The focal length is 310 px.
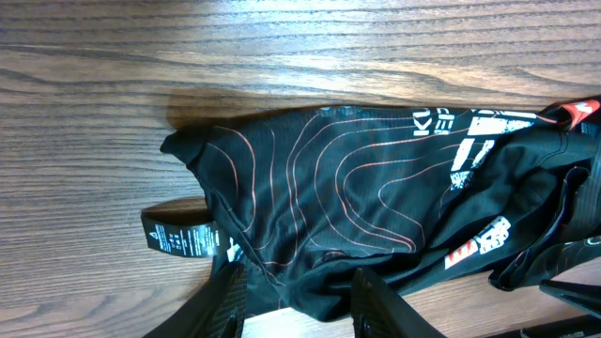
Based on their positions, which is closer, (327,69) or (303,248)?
(327,69)

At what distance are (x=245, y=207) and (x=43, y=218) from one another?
111mm

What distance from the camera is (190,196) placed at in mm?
178

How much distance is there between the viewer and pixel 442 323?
36.2 cm

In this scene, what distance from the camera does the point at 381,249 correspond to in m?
0.20

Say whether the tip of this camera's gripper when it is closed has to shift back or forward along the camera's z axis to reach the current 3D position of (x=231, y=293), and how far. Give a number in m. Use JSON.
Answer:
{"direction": "back", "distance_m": 0.019}

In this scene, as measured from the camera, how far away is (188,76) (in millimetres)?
141

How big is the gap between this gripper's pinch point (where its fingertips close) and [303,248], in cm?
8.9

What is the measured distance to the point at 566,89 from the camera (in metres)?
0.20

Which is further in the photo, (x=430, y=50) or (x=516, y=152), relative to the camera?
(x=516, y=152)

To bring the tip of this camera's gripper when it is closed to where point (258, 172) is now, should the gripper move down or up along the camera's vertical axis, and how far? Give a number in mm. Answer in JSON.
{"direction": "up", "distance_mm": 33}

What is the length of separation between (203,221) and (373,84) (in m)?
0.13

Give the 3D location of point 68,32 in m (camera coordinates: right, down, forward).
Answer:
(-0.093, -0.055, 0.121)

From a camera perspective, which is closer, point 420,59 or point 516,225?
point 420,59

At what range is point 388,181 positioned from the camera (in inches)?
7.54

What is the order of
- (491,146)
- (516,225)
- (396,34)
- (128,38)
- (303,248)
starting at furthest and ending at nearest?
(516,225) > (491,146) > (303,248) > (396,34) > (128,38)

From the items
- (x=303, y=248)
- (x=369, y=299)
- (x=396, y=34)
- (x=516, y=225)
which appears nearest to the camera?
(x=369, y=299)

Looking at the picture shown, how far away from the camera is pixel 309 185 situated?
17.4cm

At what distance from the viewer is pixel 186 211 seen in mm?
184

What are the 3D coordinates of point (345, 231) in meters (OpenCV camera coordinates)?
(0.027, 0.038, 0.191)

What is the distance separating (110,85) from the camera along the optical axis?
0.443ft

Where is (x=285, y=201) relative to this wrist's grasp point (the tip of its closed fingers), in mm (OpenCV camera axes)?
(-8, -16, 76)

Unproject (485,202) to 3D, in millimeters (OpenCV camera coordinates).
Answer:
(132, 23, 216)

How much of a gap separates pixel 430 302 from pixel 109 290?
0.30m

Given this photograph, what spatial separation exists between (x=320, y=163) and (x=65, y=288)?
184 mm

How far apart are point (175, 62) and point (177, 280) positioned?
0.15 m

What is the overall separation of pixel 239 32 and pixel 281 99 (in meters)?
0.04
